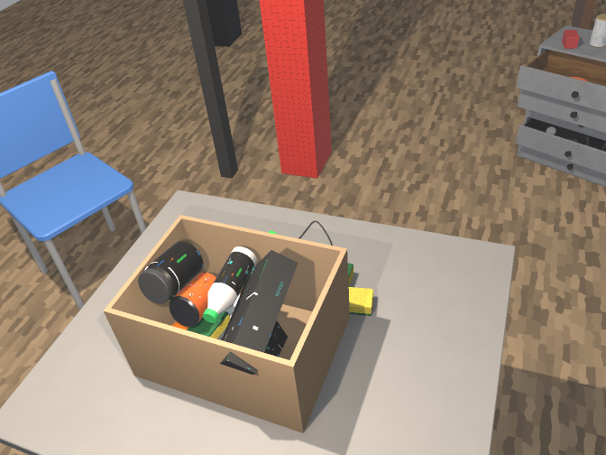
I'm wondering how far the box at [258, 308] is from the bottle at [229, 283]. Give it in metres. 0.125
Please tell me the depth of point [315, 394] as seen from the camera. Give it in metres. 1.119
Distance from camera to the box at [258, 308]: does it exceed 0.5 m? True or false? true
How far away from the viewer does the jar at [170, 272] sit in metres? 1.113
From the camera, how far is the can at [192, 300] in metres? 1.128
